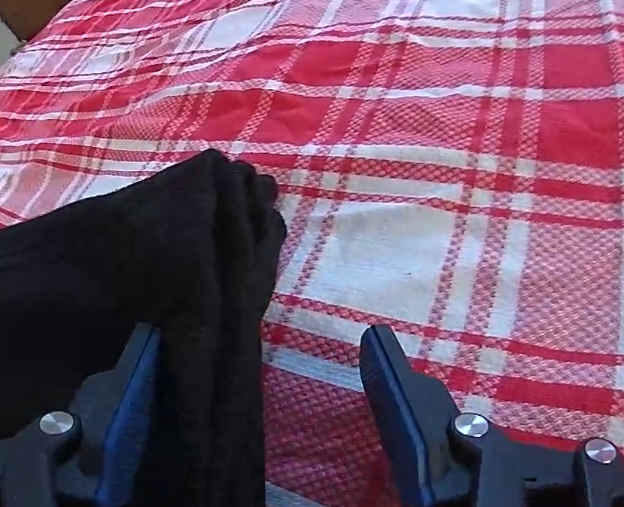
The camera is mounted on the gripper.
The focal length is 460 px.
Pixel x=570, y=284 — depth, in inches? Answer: 4.6 inches.
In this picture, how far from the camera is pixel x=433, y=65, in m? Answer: 0.188 meters.
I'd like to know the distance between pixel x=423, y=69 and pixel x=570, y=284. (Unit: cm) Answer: 11.7 centimeters.
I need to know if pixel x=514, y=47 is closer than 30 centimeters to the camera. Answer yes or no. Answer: Yes.
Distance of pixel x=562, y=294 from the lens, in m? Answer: 0.116 meters.
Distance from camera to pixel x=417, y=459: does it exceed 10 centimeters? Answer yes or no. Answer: No.
